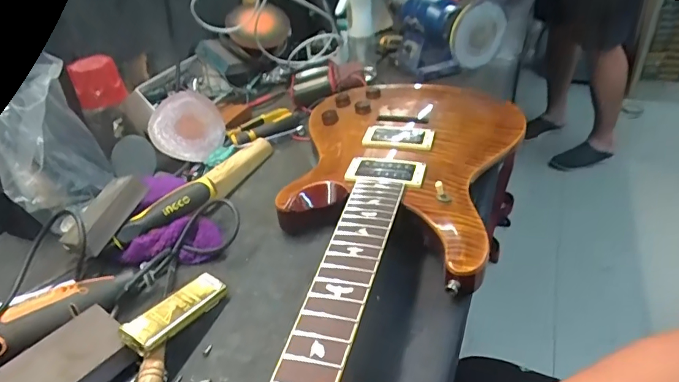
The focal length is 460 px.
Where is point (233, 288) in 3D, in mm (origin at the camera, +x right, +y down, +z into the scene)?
(-115, 107, 503)

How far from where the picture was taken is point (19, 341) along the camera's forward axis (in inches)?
16.89

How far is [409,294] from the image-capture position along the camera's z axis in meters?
0.478

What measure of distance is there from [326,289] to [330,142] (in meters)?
0.282

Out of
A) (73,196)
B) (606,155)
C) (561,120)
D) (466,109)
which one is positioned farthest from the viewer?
(561,120)

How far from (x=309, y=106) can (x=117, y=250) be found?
0.420 m

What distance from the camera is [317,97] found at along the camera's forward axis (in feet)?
2.708

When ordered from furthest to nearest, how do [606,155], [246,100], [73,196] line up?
[606,155] > [246,100] > [73,196]

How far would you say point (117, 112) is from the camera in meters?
0.672

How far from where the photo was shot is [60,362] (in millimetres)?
401

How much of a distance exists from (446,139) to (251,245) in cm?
28.7

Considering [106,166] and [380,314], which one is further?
[106,166]

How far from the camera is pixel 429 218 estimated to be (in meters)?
0.498

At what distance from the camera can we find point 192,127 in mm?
716

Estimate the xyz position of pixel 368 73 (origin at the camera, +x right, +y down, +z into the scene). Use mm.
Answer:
(60, -244, 952)

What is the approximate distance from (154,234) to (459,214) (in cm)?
34.9

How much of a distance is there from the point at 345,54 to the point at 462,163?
0.474m

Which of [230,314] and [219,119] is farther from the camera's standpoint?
[219,119]

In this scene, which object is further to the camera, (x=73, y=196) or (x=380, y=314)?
(x=73, y=196)

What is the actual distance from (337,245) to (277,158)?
0.312 metres

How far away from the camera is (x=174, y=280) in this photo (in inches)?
20.58

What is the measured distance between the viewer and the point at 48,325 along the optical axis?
1.444ft

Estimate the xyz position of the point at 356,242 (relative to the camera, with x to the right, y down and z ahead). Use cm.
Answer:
(1.6, 5.1, 45.0)
